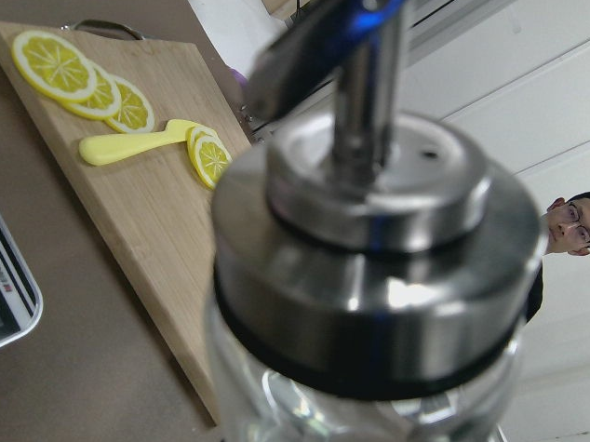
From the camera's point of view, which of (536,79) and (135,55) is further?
(536,79)

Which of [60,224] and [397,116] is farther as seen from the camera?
[60,224]

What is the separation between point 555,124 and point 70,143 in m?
2.312

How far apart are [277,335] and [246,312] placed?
0.068ft

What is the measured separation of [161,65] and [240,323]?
31.8 centimetres

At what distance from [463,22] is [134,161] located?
0.347 metres

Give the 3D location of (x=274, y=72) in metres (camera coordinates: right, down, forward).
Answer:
(-0.008, -0.054, 0.156)

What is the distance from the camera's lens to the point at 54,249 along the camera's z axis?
0.276 meters

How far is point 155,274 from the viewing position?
0.314 m

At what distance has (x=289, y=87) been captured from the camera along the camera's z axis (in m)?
0.155

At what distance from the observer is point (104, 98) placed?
1.094 ft

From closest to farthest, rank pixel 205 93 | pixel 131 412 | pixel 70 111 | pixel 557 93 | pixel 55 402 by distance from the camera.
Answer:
pixel 55 402
pixel 131 412
pixel 70 111
pixel 205 93
pixel 557 93

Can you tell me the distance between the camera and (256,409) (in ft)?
0.679

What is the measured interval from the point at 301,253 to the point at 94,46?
0.286 m

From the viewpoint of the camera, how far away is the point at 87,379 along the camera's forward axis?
0.260 metres

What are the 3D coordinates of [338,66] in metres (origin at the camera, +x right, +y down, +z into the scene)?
(0.016, -0.056, 0.157)

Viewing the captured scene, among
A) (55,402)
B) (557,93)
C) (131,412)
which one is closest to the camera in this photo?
(55,402)

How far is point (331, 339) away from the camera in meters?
0.183

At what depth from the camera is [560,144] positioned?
82.43 inches

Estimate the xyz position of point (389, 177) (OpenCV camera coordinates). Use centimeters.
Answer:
(4.6, -2.1, 20.8)

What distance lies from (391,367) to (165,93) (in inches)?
13.21

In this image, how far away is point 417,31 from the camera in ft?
1.468

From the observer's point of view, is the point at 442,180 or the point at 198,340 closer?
the point at 442,180
